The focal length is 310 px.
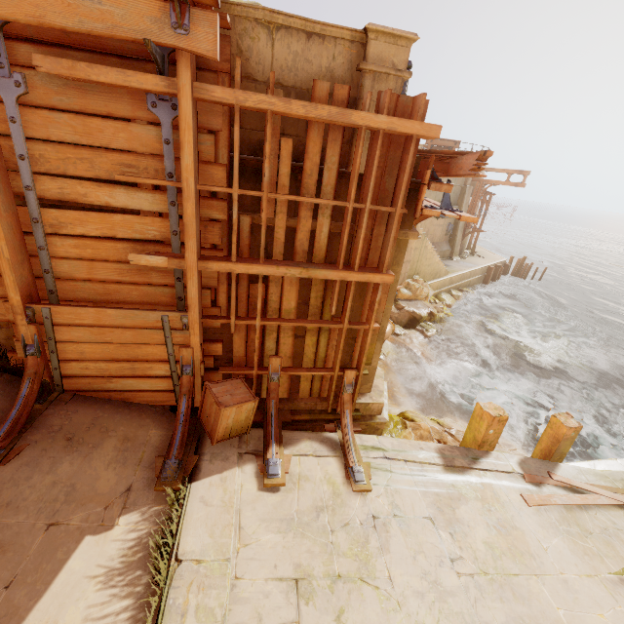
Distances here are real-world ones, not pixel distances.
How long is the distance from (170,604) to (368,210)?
178 inches

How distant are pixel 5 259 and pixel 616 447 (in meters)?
16.2

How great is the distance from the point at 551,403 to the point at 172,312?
46.7 feet

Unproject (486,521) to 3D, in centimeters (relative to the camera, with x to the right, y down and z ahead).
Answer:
(256, 308, 459)

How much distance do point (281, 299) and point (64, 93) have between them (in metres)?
3.28

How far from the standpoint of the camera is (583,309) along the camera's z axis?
24.7 meters

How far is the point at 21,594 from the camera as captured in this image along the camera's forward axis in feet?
8.36

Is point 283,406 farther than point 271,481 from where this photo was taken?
Yes

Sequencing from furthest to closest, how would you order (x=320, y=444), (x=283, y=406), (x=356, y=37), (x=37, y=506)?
(x=283, y=406), (x=320, y=444), (x=356, y=37), (x=37, y=506)

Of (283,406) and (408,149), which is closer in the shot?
(408,149)

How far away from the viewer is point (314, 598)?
3.13 metres

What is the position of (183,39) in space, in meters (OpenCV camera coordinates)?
(-1.17, -2.49, 2.85)

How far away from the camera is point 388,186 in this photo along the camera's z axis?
13.6 feet

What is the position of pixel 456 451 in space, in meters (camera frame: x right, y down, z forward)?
(2.66, 2.57, 5.73)

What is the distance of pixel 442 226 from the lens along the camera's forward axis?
73.3ft

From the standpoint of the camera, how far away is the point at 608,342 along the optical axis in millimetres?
19203

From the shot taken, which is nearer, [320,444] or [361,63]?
[361,63]

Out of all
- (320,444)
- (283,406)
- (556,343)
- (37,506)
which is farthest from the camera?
(556,343)

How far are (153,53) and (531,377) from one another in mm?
16182

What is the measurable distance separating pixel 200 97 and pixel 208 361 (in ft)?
11.2

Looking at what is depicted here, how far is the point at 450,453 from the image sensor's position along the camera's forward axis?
563cm

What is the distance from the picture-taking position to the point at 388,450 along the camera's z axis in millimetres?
5223

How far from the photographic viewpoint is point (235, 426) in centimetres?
441
